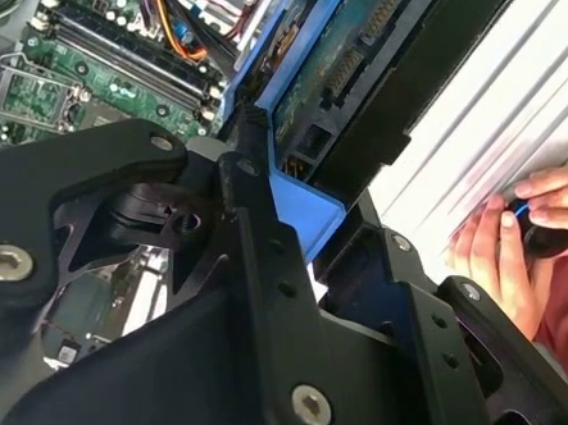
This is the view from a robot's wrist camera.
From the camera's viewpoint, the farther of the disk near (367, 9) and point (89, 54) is point (89, 54).
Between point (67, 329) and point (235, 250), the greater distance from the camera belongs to point (67, 329).
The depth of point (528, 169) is 493 mm.
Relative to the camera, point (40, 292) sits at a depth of 64 mm.
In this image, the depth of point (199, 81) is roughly 413 mm.
